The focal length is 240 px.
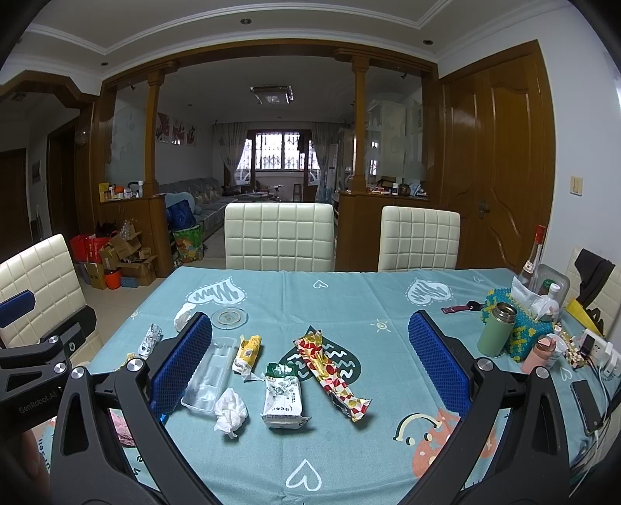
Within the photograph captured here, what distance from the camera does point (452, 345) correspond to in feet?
0.270

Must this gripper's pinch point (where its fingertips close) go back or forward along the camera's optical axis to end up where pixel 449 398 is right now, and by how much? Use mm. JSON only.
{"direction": "back", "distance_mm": 59}

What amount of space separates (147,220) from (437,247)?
2417mm

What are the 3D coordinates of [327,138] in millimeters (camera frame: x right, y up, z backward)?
(386, 2499, -5012)

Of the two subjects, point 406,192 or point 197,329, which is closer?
point 197,329

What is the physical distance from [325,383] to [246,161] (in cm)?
530.1

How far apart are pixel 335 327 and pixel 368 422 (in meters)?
0.242

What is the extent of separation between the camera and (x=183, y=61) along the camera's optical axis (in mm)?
1532

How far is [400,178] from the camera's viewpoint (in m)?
2.369

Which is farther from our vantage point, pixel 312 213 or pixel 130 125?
pixel 130 125

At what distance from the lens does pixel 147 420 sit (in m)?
0.043

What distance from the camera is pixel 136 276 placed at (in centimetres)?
193.5

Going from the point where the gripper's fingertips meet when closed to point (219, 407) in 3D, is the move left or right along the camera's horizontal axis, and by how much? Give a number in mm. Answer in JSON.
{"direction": "left", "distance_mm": 127}

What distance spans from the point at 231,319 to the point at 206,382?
18.4 centimetres

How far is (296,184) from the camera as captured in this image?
5.117 metres

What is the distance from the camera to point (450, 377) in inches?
2.89

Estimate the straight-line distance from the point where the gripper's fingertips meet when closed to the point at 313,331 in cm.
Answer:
38.1

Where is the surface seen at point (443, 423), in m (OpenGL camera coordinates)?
(0.201, -0.263, -0.248)

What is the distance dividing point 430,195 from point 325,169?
3432mm

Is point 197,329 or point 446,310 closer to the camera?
point 197,329

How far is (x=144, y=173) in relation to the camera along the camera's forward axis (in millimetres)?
2061

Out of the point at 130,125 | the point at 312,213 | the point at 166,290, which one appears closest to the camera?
the point at 166,290

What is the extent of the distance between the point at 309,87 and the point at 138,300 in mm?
3762

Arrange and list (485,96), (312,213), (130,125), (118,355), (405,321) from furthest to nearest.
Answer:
(130,125), (485,96), (312,213), (405,321), (118,355)

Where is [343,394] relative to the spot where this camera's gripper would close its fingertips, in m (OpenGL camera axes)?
(0.050, -0.184, -0.185)

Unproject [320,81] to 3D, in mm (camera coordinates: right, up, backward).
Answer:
(159, 2541, -2989)

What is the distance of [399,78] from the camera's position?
2.182 metres
